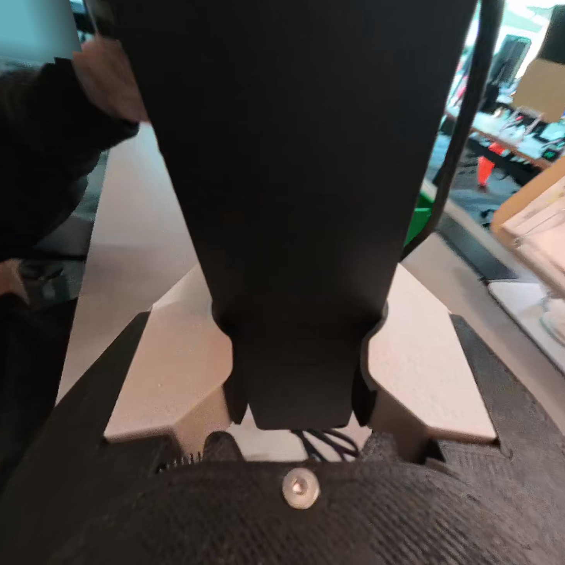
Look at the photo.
Prompt: Could you estimate how far the surface at (23, 309) is from the camera? Use a full sentence.
Response: From where the picture was taken, the surface at (23, 309) is about 37.0 cm away.

Prompt: Tell me if the surface at (167, 369) is beyond 5 cm from the camera. True or false?
Response: true

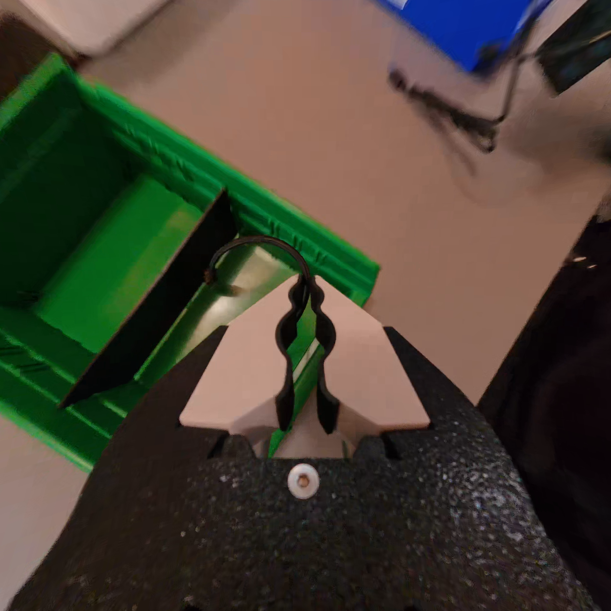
Prompt: Could you estimate how far the surface at (485, 110) is from the camera? Use a full sentence.
Response: From where the picture was taken, the surface at (485, 110) is about 31.9 cm away.

Prompt: Tell me if the surface at (296, 363) is beyond 60 cm from the camera. True or false?
Response: false

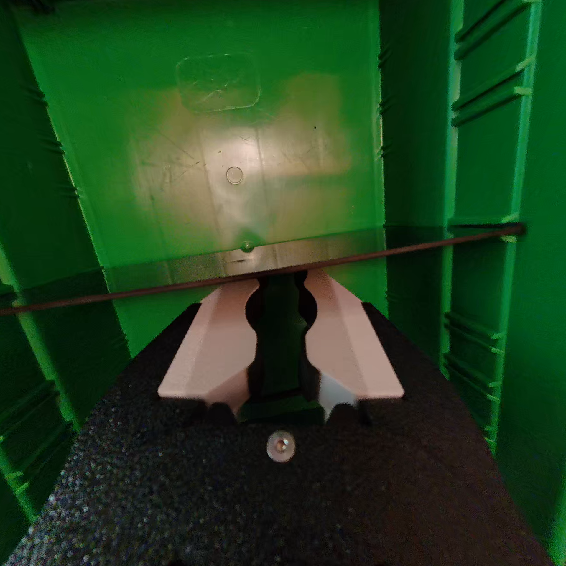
Prompt: Could you estimate how far the surface at (180, 185) is from the camera? Use a full sentence.
Response: From where the picture was taken, the surface at (180, 185) is about 14.1 cm away.

Prompt: Tell me if the surface at (296, 250) is beyond 6 cm from the camera. True or false?
Response: true

